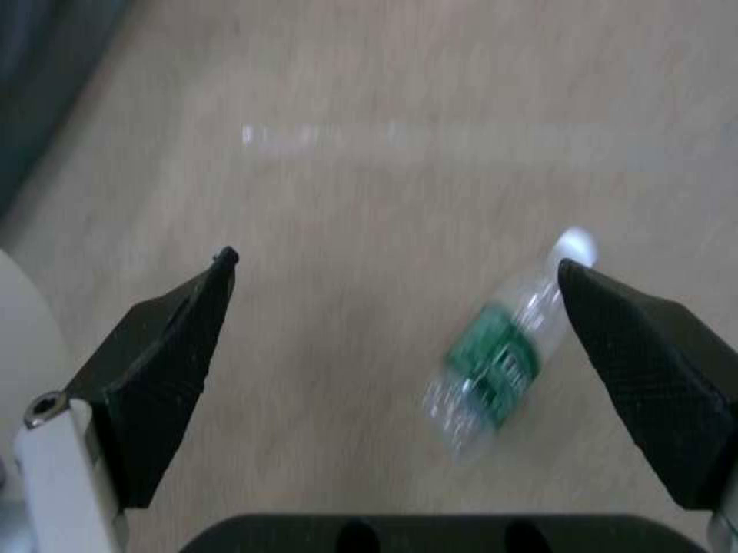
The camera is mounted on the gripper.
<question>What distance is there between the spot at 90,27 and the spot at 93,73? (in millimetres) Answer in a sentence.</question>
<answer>The vector from the spot at 90,27 to the spot at 93,73 has a length of 112 millimetres.</answer>
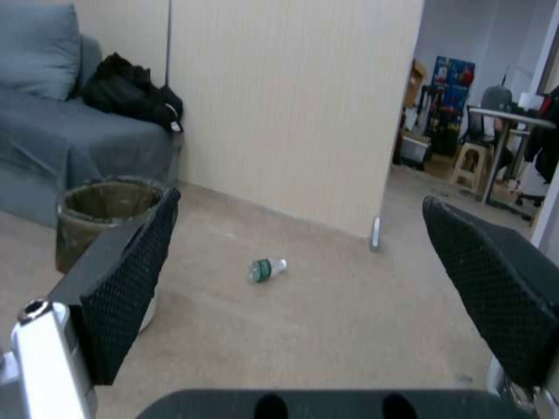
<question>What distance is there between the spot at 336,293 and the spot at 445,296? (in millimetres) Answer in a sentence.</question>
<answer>The vector from the spot at 336,293 to the spot at 445,296 has a length of 514 millimetres.</answer>
